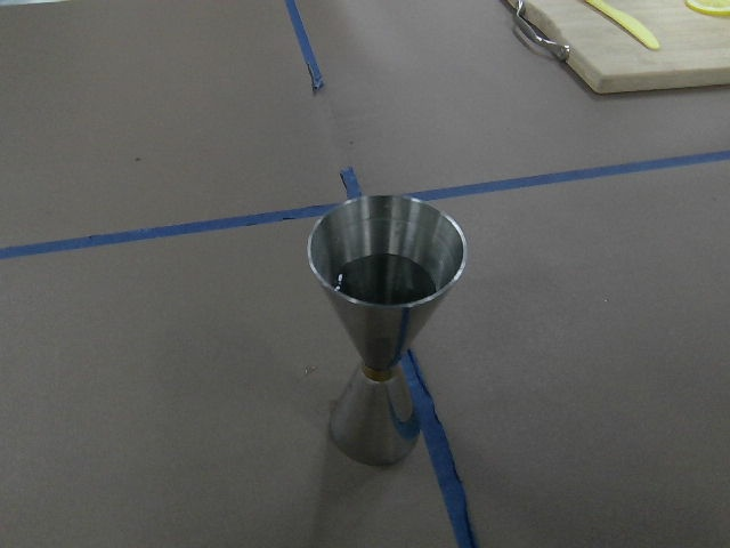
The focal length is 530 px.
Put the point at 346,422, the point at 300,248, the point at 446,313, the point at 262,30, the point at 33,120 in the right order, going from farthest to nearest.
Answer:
the point at 262,30 → the point at 33,120 → the point at 300,248 → the point at 446,313 → the point at 346,422

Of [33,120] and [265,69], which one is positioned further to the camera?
[265,69]

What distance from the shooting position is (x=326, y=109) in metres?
0.429

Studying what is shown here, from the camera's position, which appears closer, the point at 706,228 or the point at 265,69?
the point at 706,228

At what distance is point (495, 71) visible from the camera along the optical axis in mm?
477

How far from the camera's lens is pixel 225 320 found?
284 millimetres

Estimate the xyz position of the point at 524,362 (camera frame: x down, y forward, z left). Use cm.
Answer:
(4.3, 26.9, -8.0)

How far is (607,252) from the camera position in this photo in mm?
323

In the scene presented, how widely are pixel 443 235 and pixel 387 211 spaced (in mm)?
21

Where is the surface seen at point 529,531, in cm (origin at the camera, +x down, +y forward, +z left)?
(10.3, 21.5, -6.7)

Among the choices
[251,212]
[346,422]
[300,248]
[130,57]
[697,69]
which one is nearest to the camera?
[346,422]

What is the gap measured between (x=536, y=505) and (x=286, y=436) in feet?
0.366

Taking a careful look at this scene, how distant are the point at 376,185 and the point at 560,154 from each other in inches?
5.58

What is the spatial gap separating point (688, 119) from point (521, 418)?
323 millimetres

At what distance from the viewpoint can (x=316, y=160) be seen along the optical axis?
383 millimetres

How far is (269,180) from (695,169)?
30.5 cm

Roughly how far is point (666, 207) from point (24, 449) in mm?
392

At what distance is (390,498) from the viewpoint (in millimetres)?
223

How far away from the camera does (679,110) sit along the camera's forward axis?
436 millimetres

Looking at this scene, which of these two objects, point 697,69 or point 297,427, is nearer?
point 297,427

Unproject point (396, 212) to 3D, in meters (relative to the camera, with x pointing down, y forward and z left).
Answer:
(-0.022, 0.180, -0.010)

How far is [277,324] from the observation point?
28.3 centimetres

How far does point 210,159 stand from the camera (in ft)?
1.248
